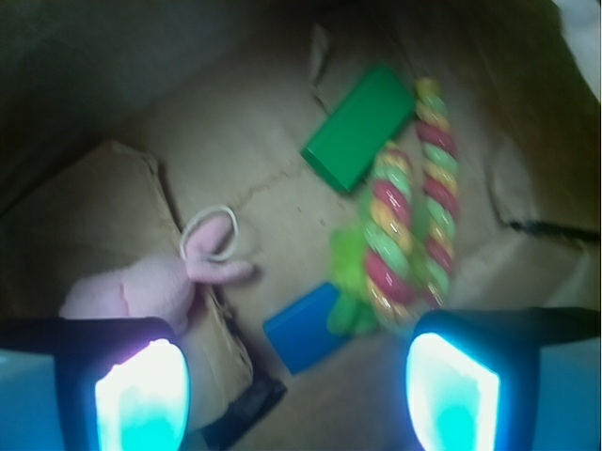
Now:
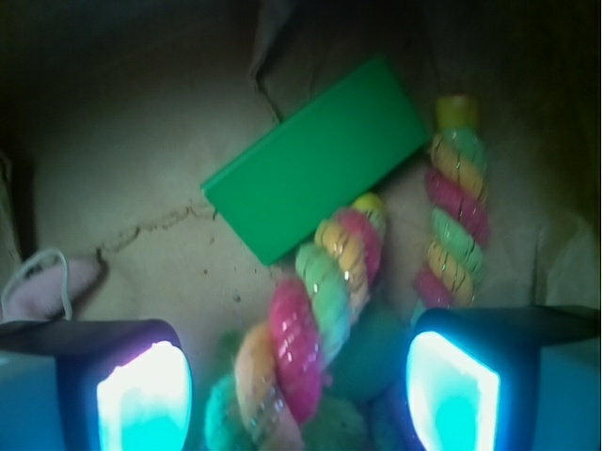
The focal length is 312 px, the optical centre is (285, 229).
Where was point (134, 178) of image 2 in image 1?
[240, 159]
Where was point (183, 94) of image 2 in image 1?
[262, 101]
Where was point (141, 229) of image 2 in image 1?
[253, 191]
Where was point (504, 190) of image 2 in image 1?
[460, 126]
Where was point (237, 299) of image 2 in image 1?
[322, 223]
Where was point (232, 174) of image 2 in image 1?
[323, 140]
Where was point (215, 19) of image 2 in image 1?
[274, 51]
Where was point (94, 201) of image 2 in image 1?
[216, 179]
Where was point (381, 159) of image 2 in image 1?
[395, 120]
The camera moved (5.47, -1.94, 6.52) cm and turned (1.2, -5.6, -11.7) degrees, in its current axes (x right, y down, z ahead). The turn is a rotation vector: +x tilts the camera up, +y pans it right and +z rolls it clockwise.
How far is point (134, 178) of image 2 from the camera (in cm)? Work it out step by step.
Match in image 1: (240, 159)
Lens distortion: small
Without the rotation = (240, 159) rotated by (-1.2, 5.6, 11.7) degrees = (285, 162)
Shift in x = 285 - 134 = 151 px
Pixels from centre = 285 - 285 = 0 px
Depth = (focal length * move right - pixels from centre * move ahead) / shift = (312 * 5.47 - 0 * 6.52) / 151 = (1706.64 - 0) / 151 = 1706.64 / 151 = 11.3 cm
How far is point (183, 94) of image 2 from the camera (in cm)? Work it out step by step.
Match in image 1: (262, 101)
Lens distortion: small
Without the rotation = (262, 101) rotated by (-1.2, 5.6, 11.7) degrees = (318, 109)
Shift in x = 318 - 183 = 135 px
Pixels from centre = 318 - 285 = 33 px
Depth = (focal length * move right - pixels from centre * move ahead) / shift = (312 * 5.47 - 33 * 6.52) / 135 = (1706.64 - 215.16) / 135 = 1491.48 / 135 = 11.0 cm
